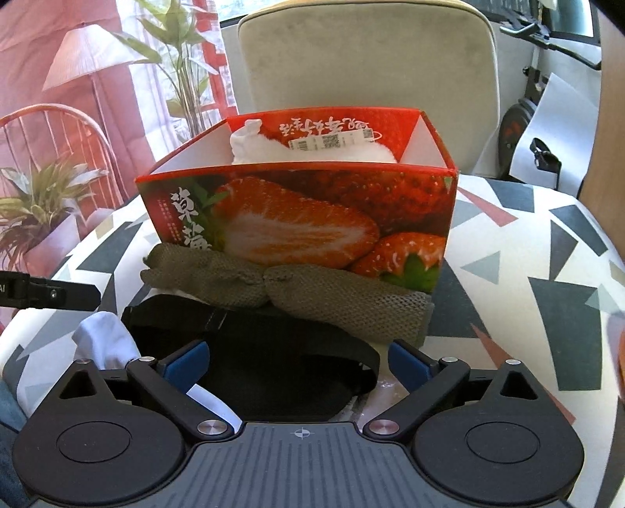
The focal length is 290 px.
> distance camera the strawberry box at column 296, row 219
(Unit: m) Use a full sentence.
The distance between the lens and the strawberry box at column 296, row 219 is 0.248 m.
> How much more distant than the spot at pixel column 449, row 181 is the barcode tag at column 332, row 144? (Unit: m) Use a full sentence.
With the spot at pixel column 449, row 181 set to zero depth, the barcode tag at column 332, row 144 sits at 0.219 m.
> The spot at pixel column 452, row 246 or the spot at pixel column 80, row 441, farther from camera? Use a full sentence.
When the spot at pixel column 452, row 246 and the spot at pixel column 80, row 441 are compared by camera distance, the farther is the spot at pixel column 452, row 246.
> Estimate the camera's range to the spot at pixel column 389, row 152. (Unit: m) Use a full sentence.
The z-distance from the camera to the spot at pixel column 389, row 152 is 0.362 m.
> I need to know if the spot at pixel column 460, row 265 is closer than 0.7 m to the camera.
yes
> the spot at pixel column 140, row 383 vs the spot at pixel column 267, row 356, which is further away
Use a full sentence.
Measured from the camera, the farther of the spot at pixel column 140, row 383 and the spot at pixel column 267, row 356 is the spot at pixel column 267, row 356.
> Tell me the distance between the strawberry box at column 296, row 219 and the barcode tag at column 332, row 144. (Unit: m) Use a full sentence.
Measured in 3D, the distance from the strawberry box at column 296, row 219 to the barcode tag at column 332, row 144 is 0.219 m.
